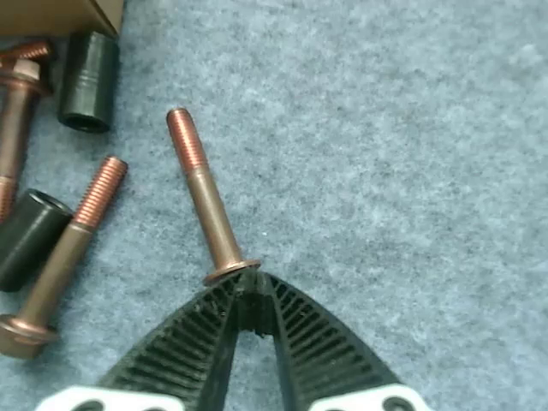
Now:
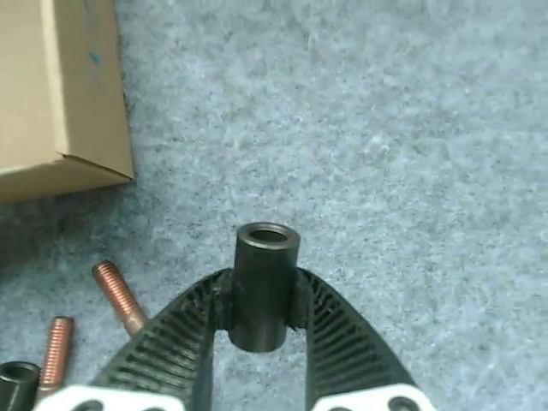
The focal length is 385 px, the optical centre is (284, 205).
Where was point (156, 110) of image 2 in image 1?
out of view
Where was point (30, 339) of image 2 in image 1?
[71, 177]
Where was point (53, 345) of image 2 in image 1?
[99, 183]
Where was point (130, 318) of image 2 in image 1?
[196, 174]
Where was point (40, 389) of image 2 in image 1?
[71, 226]
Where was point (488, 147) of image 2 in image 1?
out of view
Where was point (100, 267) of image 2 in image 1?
[177, 113]
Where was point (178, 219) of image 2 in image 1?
[274, 88]
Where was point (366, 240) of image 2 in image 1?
[489, 159]
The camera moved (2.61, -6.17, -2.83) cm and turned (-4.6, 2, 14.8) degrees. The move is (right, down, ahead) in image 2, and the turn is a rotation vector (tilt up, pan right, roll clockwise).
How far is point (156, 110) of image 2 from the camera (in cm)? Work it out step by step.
Match in image 1: out of view, so can't triangulate
Depth by eye ~ 18.2 cm
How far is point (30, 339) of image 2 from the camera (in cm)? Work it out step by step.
Match in image 1: (71, 177)
Lens distortion: small
Without the rotation = (71, 177) rotated by (4.6, -2, -14.8) degrees = (48, 204)
Disparity in y = 204 - 339 = -135 px
Pixels from centre = 204 - 205 = -1 px
Depth = (focal length * move down - pixels from centre * move ahead) / disparity = (385 * (-6.17) - (-1) * (-2.83)) / (-135) = (-2375.45 - 2.83) / (-135) = -2378.28 / (-135) = 17.6 cm
